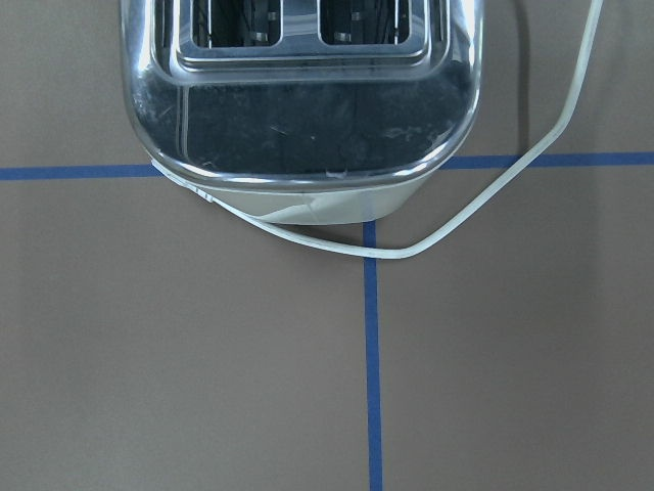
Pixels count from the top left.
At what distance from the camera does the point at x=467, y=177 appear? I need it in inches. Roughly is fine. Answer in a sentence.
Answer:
The distance from the camera to the point at x=467, y=177 is 14 inches.
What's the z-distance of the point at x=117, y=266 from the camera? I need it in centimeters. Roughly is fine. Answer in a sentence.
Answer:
Along the camera's viewing axis, the point at x=117, y=266 is 37 centimeters out.
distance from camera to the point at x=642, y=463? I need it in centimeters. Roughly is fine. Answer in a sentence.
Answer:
The point at x=642, y=463 lies at roughly 35 centimeters from the camera.
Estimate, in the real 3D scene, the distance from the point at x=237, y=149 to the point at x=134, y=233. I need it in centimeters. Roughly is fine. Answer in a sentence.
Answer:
The distance of the point at x=237, y=149 from the point at x=134, y=233 is about 22 centimeters.
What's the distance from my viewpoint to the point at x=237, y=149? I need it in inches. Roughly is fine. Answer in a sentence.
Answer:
The range from the camera to the point at x=237, y=149 is 7 inches.
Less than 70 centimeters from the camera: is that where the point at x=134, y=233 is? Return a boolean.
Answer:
true
